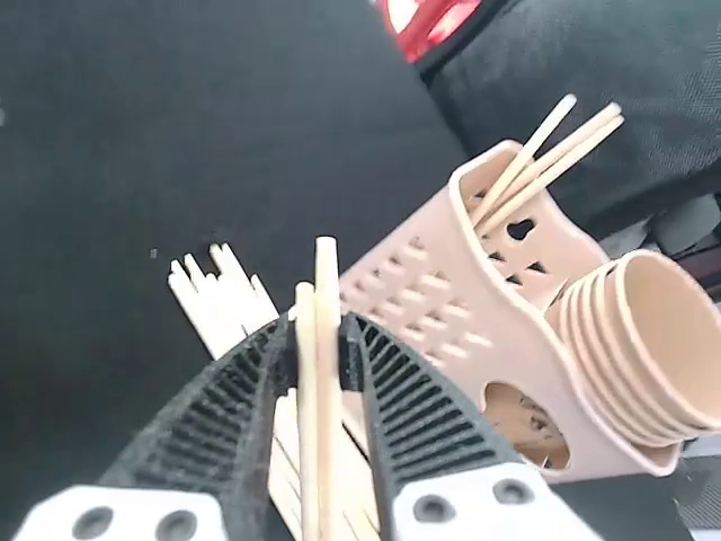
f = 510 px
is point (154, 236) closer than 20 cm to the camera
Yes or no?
No.
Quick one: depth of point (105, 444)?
Close to 25.5 cm.
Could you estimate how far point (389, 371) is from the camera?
It's about 10.9 cm away.
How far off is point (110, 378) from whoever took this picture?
Close to 26.9 cm.
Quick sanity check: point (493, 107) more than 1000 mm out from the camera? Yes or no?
No.
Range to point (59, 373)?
About 25.9 cm from the camera.
